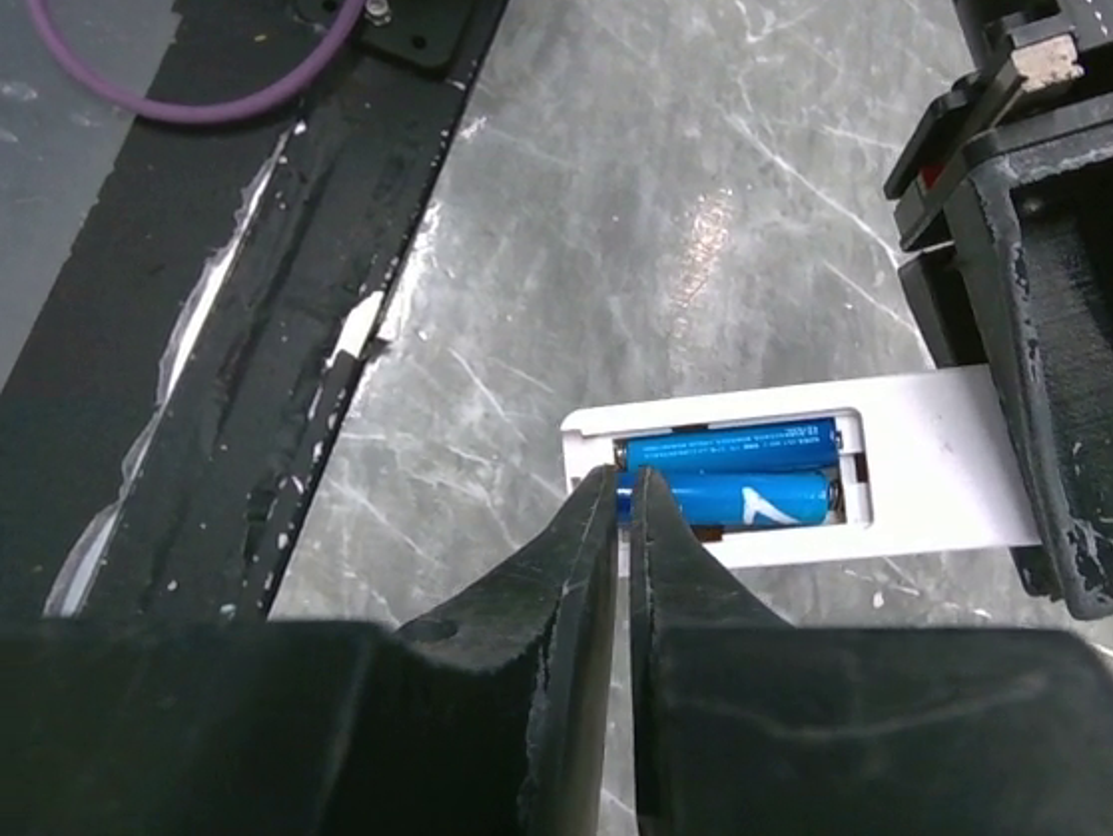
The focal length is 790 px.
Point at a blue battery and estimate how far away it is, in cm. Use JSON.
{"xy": [768, 447], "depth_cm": 15.6}
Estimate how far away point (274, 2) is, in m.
0.343
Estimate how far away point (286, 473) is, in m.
0.319
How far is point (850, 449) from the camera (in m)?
0.154
